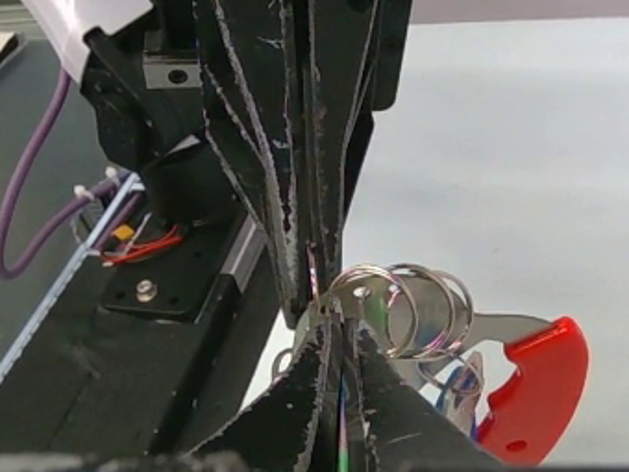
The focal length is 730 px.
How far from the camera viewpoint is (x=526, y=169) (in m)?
0.493

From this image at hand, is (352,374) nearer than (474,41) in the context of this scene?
Yes

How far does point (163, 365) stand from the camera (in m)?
0.437

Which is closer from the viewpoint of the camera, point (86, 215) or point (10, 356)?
point (10, 356)

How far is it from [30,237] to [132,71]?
20.9 cm

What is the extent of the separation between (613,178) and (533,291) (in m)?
0.110

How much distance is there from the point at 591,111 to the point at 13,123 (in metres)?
0.514

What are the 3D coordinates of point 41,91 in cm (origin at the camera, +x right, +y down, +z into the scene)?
(-26.7, -14.2, 72.4)

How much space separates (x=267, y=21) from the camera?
0.172 meters

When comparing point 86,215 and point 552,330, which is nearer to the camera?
point 552,330

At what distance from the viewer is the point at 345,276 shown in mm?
175

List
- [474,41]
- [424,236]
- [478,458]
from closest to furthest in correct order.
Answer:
[478,458]
[424,236]
[474,41]

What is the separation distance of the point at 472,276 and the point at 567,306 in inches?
2.32

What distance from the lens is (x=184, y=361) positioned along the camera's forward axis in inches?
17.11

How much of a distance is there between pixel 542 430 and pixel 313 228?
0.335 feet

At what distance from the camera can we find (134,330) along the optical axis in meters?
0.462

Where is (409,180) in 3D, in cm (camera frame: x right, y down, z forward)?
(6.8, -3.9, 51.2)

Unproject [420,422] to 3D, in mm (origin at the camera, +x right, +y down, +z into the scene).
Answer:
(13, 23, 89)

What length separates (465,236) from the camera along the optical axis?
0.462m

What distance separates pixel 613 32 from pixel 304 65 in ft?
1.627

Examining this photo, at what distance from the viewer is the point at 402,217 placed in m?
0.487

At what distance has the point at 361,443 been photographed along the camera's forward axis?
0.273 feet

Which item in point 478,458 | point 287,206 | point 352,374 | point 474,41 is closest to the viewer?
point 478,458
